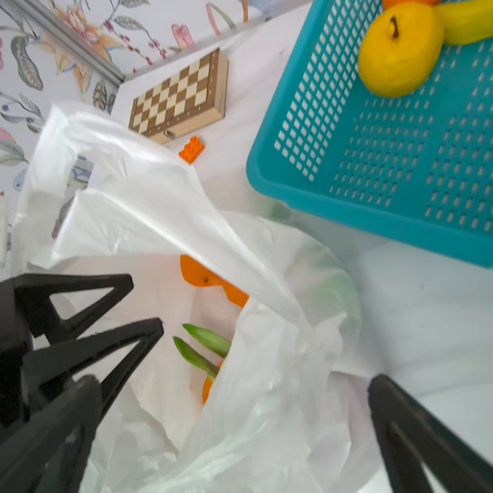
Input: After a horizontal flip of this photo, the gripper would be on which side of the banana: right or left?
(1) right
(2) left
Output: 1
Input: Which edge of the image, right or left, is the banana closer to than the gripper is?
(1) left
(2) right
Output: 2
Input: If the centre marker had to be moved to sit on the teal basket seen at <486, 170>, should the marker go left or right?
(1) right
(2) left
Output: 1
